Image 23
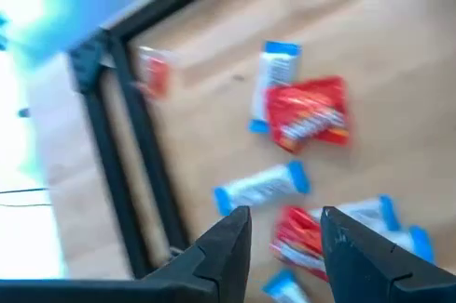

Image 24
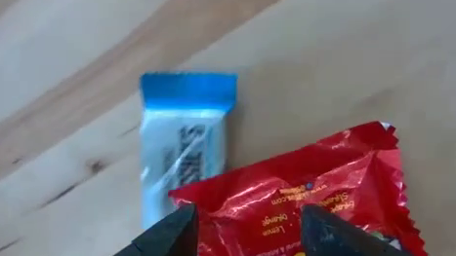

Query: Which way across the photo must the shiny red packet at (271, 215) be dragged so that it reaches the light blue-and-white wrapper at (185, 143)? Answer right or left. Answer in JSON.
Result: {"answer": "left"}
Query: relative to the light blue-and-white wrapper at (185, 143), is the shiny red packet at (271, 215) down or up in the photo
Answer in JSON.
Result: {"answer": "down"}
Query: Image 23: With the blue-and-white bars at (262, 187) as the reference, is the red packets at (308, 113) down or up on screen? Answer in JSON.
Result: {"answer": "up"}
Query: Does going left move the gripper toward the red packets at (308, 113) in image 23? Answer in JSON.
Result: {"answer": false}
